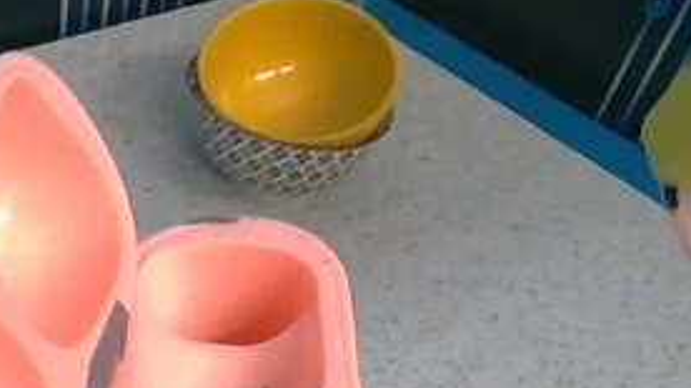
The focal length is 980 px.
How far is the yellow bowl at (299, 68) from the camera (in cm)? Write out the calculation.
Physical size ≈ 11.0 cm
Opposite edges: (199, 70), (396, 70)
Size in the image = 396 − 199 = 197 px
Depth = focal length × physical size / size in the image = 980 × 11.0 / 197 = 54.7 cm
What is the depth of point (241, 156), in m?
0.529
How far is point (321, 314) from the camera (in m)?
0.083
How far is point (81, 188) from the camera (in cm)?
8.4
